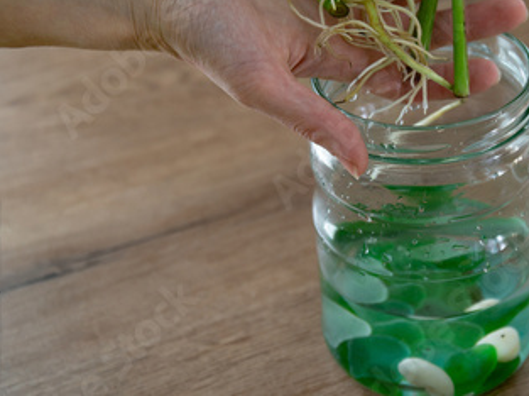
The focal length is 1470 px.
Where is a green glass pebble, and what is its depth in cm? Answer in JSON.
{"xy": [376, 357], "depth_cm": 65.7}
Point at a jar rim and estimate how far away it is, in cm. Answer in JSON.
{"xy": [453, 124], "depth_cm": 59.8}
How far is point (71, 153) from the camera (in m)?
0.807
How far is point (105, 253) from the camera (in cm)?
74.0
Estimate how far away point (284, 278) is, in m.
0.727
